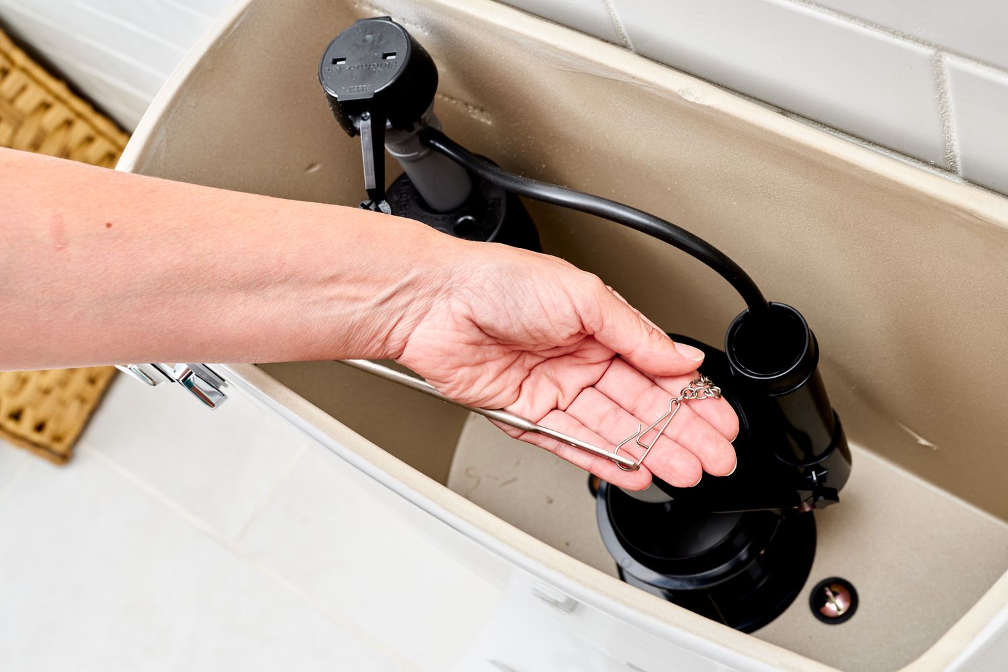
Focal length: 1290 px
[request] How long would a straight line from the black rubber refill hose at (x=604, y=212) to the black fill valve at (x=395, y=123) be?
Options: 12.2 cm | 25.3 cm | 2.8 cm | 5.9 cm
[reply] 12.2 cm
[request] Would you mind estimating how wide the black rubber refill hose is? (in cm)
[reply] 0.9 cm
